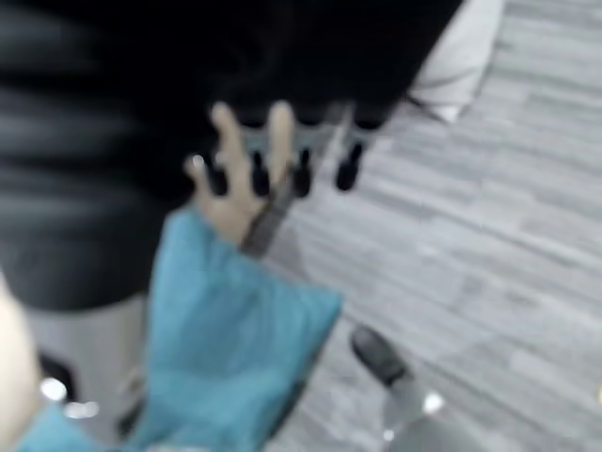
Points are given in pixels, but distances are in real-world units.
Measured point to point, pixel (102, 134) and pixel (499, 42) are 0.98 m apart.
The distance from the camera to pixel (27, 126) is 0.06 m.
Pixel (122, 103) appears at a camera distance of 0.06 m.
From the camera, pixel (499, 42) is more distant than pixel (312, 434) by 0.15 m.
